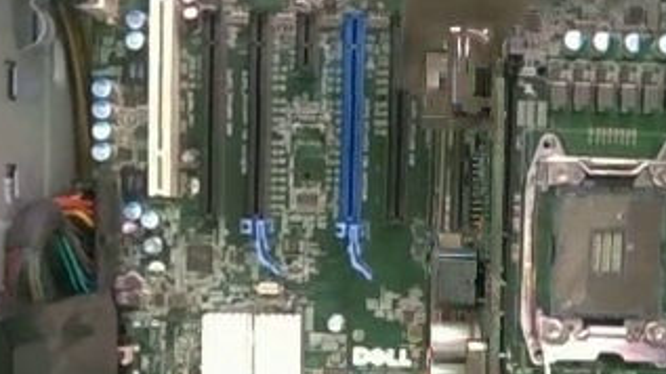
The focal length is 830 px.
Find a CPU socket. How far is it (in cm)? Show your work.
Location: (608, 221)
Edges: (607, 353), (611, 157)
Size in pixels = √((611 - 607)² + (353 - 157)²) = 196 px
Real size ≈ 8.7 cm
Depth = focal length · real size / size in pixels = 830 · 8.7 / 196 = 36.8 cm
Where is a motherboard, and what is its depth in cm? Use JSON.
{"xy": [309, 219], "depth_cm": 36.9}
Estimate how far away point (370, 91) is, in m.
0.364
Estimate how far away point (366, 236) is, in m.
0.369
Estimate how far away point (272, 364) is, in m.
0.367
